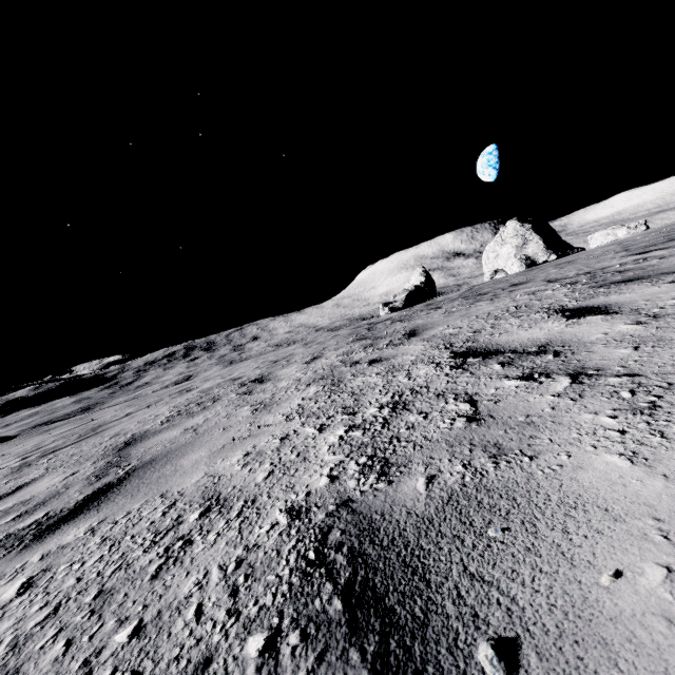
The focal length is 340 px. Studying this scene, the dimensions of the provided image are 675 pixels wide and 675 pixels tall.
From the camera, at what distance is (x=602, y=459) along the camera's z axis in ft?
3.53

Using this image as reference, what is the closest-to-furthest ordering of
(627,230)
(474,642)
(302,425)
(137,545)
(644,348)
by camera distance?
(474,642) → (137,545) → (644,348) → (302,425) → (627,230)

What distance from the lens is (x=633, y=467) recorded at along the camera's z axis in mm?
1000

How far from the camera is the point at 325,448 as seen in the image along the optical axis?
193cm

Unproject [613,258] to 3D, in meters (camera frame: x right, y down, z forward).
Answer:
(5.09, -1.45, 6.23)

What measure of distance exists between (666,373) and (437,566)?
135 cm

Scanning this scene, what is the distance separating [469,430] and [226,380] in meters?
7.11

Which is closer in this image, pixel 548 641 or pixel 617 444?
pixel 548 641

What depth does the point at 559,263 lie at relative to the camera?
1136 centimetres

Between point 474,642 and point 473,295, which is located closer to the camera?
point 474,642

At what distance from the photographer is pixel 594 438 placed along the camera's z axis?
1.19 metres

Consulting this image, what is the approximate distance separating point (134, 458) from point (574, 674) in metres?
3.62

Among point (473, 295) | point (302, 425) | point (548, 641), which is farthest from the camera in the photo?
point (473, 295)

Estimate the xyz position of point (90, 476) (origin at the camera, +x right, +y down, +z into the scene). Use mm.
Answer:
(-2293, 1286, 3129)

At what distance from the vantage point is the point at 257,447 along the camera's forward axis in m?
2.36

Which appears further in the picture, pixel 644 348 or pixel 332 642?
pixel 644 348

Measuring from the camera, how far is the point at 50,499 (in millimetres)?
2807

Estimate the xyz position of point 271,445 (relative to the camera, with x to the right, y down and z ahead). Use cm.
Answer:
(-45, 74, 230)

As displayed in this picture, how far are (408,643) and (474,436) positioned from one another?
913 mm

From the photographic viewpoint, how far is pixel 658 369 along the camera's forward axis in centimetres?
151

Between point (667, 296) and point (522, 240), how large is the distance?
3374 centimetres

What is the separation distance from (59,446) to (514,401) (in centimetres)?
727

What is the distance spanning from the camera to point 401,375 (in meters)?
2.90
